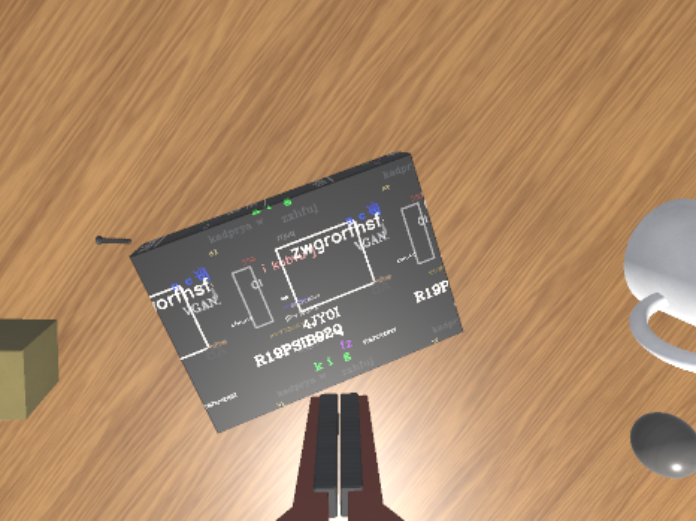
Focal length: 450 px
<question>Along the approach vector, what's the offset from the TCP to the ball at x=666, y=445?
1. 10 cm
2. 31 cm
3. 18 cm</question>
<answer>1</answer>
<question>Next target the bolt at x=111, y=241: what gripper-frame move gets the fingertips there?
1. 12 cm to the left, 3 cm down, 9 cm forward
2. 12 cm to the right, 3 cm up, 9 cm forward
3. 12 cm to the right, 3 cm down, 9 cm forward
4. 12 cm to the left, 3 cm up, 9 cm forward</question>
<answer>4</answer>
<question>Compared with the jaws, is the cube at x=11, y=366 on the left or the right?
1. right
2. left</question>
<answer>2</answer>
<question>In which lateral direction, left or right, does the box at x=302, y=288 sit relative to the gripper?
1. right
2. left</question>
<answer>2</answer>
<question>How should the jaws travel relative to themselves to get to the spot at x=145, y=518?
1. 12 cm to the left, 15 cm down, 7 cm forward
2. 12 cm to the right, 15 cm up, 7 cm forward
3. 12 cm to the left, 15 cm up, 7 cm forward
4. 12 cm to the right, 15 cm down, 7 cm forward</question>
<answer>1</answer>
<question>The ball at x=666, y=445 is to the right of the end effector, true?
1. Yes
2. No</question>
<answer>1</answer>
